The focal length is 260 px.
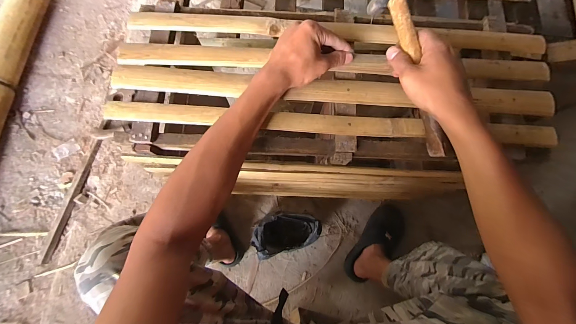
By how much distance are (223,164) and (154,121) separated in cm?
15.5

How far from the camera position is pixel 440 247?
2.210ft

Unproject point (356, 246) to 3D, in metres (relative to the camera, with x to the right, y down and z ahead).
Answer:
(0.231, 0.286, 0.881)

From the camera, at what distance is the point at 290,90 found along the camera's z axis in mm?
397

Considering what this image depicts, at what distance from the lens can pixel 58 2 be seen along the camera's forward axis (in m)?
1.173

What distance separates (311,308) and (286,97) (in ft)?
2.416

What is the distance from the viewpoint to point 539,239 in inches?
10.71

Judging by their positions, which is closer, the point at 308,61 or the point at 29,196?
the point at 308,61

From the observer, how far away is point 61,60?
3.650 ft

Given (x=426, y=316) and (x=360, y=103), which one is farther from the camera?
(x=426, y=316)

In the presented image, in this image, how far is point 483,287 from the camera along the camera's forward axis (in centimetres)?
46.3

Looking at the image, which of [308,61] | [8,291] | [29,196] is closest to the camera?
[308,61]

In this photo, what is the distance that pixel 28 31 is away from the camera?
1.076m

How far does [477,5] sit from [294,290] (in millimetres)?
1020

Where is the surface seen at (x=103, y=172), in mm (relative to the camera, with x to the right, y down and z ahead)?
(-679, 39, 956)

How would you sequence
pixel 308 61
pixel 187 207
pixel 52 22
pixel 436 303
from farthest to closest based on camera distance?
pixel 52 22
pixel 436 303
pixel 308 61
pixel 187 207

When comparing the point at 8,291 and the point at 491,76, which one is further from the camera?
the point at 8,291

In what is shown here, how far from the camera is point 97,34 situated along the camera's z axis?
1.154 m

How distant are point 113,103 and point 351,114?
1.181 feet

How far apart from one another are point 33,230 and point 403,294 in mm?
1228

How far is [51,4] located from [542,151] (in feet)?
5.811

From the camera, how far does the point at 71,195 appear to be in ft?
3.067

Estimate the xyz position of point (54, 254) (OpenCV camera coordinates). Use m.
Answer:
(-0.798, 0.317, 0.889)
